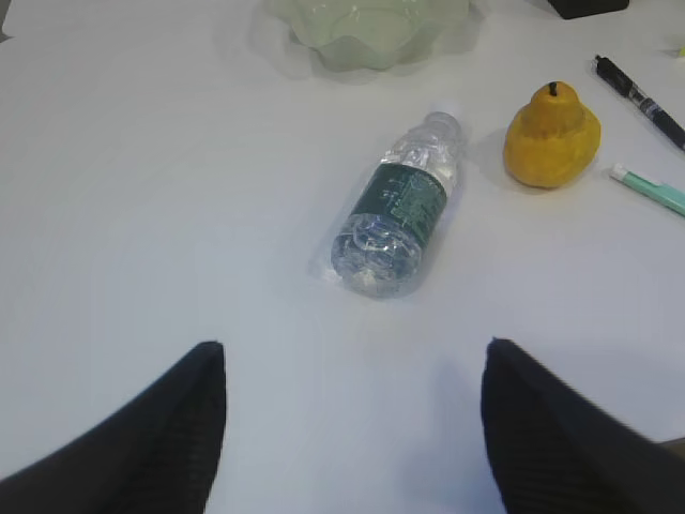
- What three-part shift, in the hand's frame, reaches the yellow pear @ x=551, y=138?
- 148 mm right; 3 mm up; 287 mm forward
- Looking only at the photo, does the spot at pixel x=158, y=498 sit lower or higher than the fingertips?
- lower
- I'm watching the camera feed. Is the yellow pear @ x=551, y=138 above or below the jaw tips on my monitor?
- above
